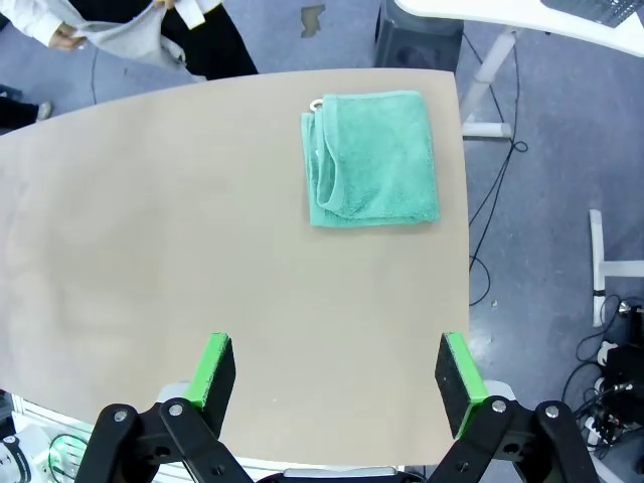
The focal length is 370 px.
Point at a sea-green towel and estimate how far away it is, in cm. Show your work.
Location: (367, 141)
Edge pixels: (306, 165), (431, 153)
Size in the image = √((431 − 306)² + (165 − 153)²) = 126 px
Real size ≈ 17.4 cm
Depth = focal length × real size ÷ size in the image = 370 × 17.4 ÷ 126 = 51.1 cm
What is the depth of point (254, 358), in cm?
50.3
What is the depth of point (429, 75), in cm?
50.5
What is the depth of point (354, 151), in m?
0.48
